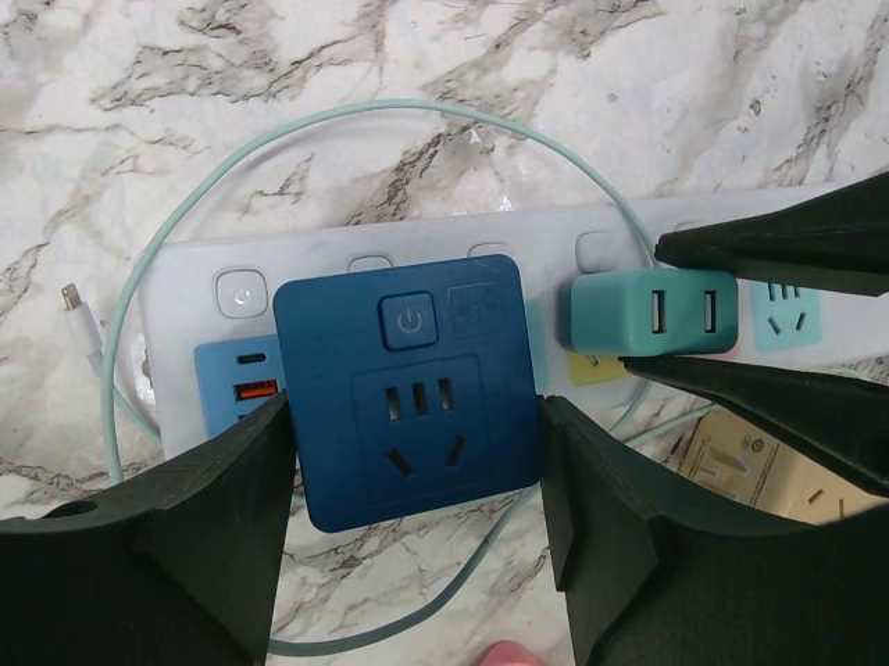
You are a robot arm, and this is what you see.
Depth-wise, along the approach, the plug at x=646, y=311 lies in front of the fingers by 25 mm.
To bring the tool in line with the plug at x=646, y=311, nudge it right.
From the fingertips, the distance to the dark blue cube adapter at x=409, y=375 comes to 25 mm.
